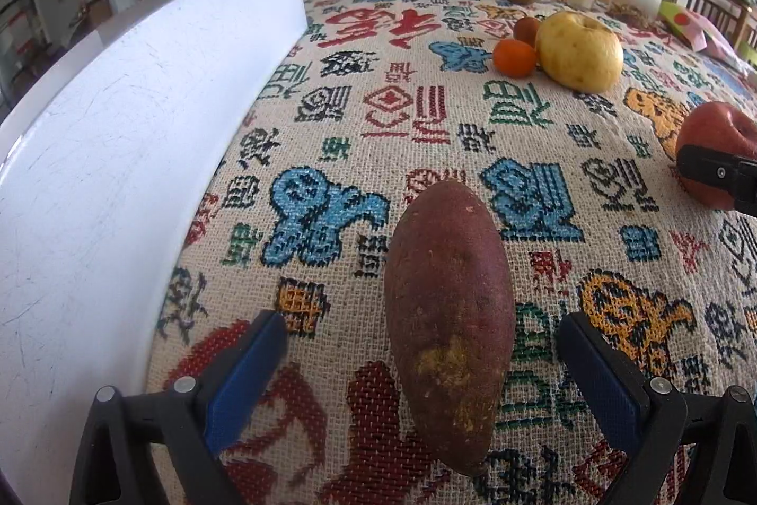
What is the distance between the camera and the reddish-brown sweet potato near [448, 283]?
Roughly 8.7 cm from the viewpoint.
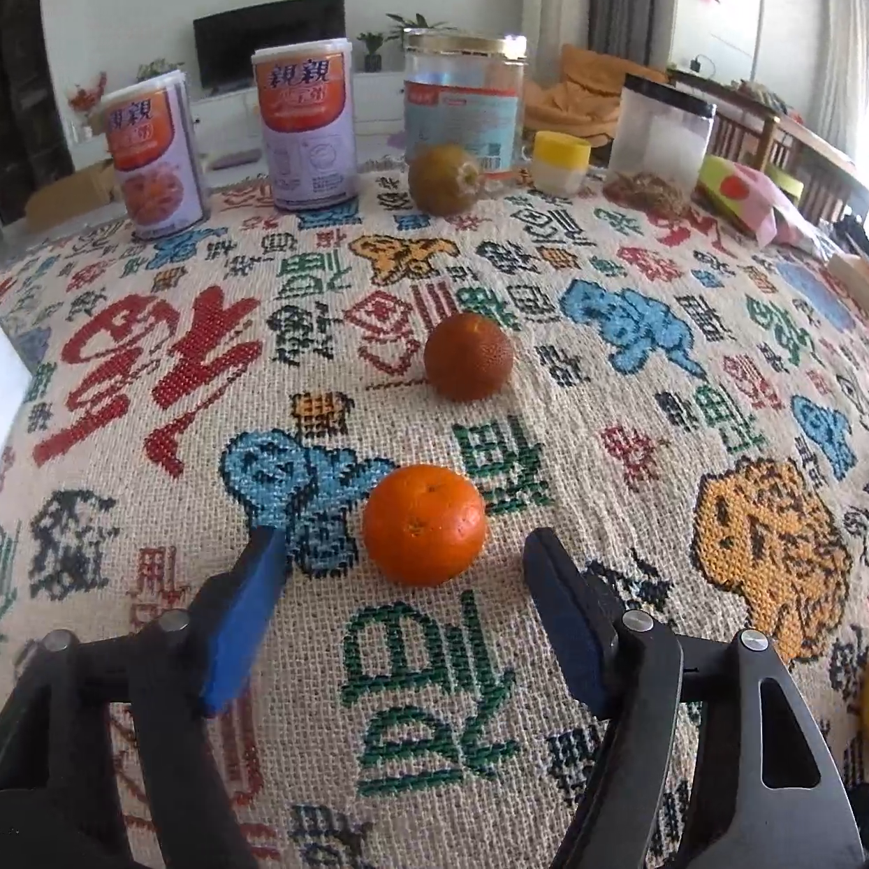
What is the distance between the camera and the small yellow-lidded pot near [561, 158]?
Roughly 26.8 cm from the viewpoint.
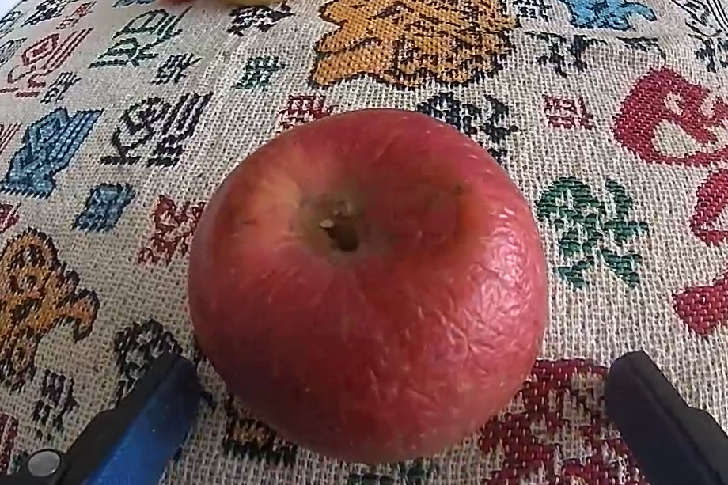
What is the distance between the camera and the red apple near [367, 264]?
Roughly 7.6 cm from the viewpoint.
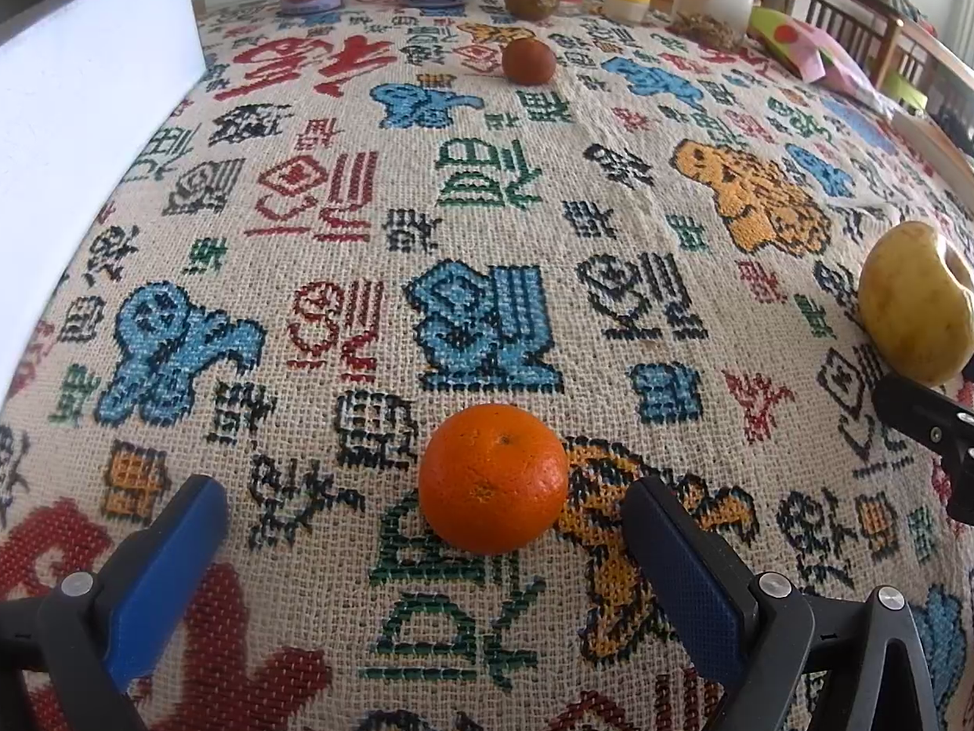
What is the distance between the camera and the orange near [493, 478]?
Roughly 9.1 cm from the viewpoint.
